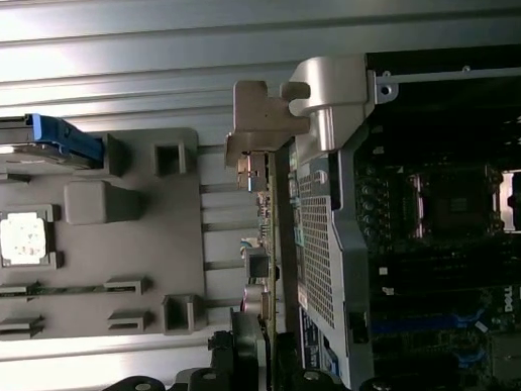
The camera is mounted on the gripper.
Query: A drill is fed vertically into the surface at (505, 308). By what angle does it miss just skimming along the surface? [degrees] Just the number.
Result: 88
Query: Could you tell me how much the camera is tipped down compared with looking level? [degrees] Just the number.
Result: 85
